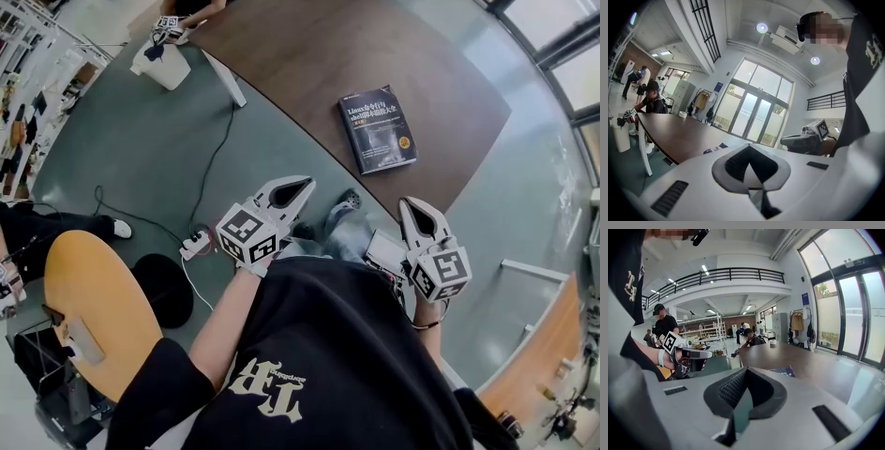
Does the spot at pixel (x=762, y=289) lie farther from the camera than the book at (x=784, y=370)? Answer yes or no.
=> Yes
Compute the depth of the spot at pixel (x=765, y=329) in camera coordinates. Give it in feet. Roughly is fine. Use a full sentence.
=> From the lens, the spot at pixel (x=765, y=329) is about 18 ft away.
At what distance from the camera does the spot at pixel (x=696, y=325) appear? Give it in feet. Roughly is fine. Use a full sentence.
=> The scene depth at the spot at pixel (x=696, y=325) is 14 ft.
Under 8 ft from the camera, the spot at pixel (x=769, y=309)? Answer yes or no.
=> No
Let me know whether the spot at pixel (x=780, y=324) is farther from the camera than 20 ft. Answer yes or no.
=> No
camera to the spot at pixel (x=759, y=324) longer than camera to the spot at pixel (x=712, y=290)? Answer yes or no.
=> Yes
From the book at (x=784, y=370), how far is the spot at pixel (x=762, y=289)? Give it in feet. Roughly is fine. Use a full sentence.
=> distance from the book at (x=784, y=370) to the spot at pixel (x=762, y=289) is roughly 10 ft
